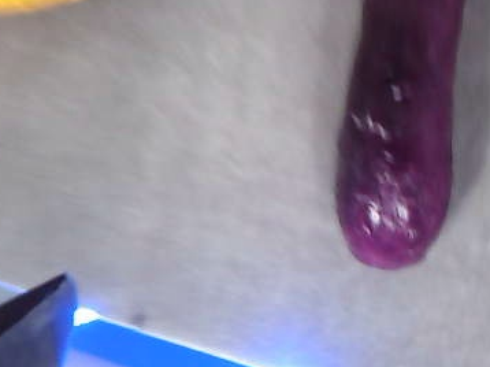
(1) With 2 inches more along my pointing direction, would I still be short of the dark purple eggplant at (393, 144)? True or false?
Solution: True
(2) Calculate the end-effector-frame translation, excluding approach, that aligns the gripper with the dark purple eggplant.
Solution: Right 1.2 inches, up 0.3 inches
